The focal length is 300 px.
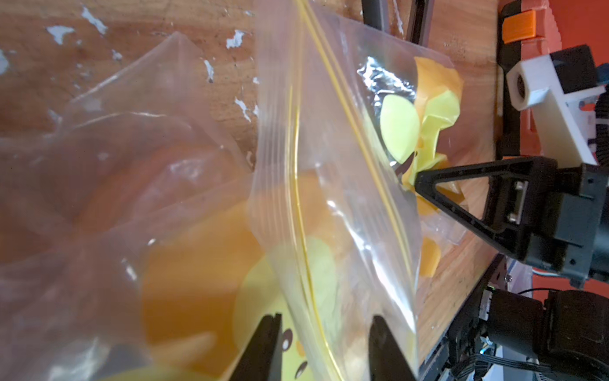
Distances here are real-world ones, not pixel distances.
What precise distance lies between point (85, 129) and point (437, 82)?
0.19 m

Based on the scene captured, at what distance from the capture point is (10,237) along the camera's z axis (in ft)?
0.32

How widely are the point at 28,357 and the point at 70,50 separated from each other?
91mm

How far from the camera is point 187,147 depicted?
128mm

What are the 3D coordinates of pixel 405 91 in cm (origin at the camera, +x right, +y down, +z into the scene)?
(6.4, -5.9, 17.8)

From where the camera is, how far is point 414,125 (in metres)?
0.19

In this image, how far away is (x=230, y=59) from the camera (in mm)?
137

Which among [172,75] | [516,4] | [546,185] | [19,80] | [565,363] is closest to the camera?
[19,80]

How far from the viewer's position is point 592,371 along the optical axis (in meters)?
0.30

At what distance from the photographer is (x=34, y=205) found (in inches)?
3.94

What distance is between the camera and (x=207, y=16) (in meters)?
0.13

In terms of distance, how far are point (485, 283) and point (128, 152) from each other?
0.43m

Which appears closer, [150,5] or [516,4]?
[150,5]

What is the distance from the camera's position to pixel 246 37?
0.14 m

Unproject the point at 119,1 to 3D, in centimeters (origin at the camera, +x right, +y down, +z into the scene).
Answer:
(-6.7, -6.5, 10.8)

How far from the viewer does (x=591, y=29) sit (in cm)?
44.4

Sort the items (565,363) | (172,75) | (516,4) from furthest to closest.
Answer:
1. (516,4)
2. (565,363)
3. (172,75)

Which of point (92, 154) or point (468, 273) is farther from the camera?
point (468, 273)

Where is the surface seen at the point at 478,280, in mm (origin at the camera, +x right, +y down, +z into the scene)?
(235, 112, 391)

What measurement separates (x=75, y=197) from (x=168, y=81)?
5.1 cm

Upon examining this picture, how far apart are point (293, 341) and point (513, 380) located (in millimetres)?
606

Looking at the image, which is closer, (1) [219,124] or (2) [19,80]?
(2) [19,80]
